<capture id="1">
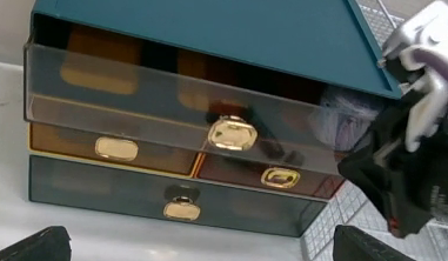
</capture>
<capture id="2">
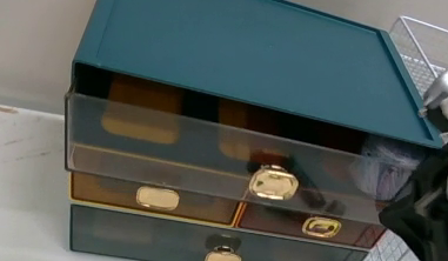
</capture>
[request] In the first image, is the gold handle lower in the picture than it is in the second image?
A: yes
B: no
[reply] B: no
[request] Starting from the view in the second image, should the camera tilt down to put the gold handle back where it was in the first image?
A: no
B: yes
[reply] B: yes
